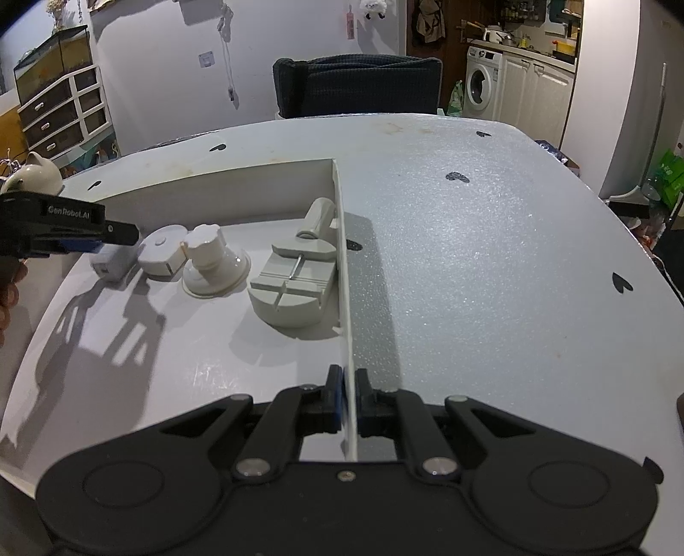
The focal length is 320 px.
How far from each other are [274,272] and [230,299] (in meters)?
0.038

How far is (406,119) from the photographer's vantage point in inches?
18.44

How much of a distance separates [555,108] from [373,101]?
152.6 centimetres

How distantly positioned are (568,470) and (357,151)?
397mm

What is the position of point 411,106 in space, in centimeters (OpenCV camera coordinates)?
(13.7, -42.3, 61.1)

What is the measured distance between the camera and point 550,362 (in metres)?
0.168

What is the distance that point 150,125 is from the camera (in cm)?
93.0

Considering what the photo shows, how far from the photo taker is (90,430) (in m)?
0.139

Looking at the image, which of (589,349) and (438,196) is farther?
(438,196)

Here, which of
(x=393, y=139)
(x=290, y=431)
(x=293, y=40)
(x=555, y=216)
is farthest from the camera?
(x=293, y=40)

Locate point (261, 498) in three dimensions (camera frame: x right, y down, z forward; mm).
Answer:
(-15, 35, 46)

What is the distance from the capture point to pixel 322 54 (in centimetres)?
83.4

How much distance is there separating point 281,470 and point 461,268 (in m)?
0.204

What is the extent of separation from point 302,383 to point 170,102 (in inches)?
48.46

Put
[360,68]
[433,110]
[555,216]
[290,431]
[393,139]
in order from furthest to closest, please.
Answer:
[433,110]
[360,68]
[393,139]
[555,216]
[290,431]

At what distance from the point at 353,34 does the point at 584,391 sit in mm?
1124

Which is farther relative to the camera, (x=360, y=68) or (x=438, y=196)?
(x=360, y=68)

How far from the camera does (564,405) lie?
5.81 inches

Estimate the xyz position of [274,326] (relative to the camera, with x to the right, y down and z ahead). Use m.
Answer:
(-0.046, 0.018, 0.193)

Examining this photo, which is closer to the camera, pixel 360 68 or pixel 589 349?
pixel 589 349

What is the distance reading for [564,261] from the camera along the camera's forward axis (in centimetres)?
23.0

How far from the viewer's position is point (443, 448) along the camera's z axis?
6.1cm

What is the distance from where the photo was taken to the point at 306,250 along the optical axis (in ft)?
0.682
